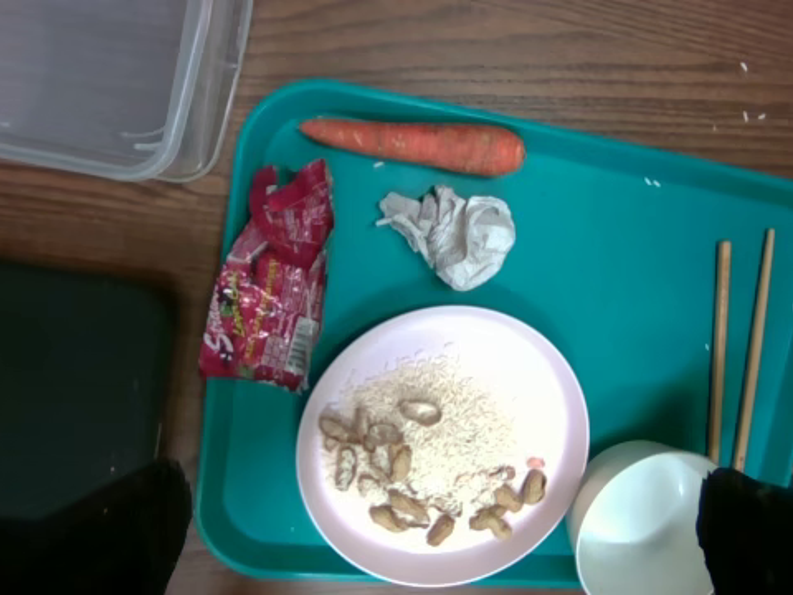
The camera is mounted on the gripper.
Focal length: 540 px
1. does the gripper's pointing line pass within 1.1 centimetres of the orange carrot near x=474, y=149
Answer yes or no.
No
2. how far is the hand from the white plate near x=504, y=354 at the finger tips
25.2 centimetres
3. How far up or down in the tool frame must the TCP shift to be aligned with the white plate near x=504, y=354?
Down by 11.2 centimetres
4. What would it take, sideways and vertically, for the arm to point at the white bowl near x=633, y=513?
Right by 13.6 centimetres, down by 23.7 centimetres
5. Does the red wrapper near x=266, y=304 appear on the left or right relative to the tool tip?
Left
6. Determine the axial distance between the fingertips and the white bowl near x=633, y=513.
20.8 centimetres
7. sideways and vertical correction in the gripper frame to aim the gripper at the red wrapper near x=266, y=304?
Left by 10.0 centimetres, down by 6.4 centimetres
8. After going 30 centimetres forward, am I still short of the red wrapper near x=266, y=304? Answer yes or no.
No
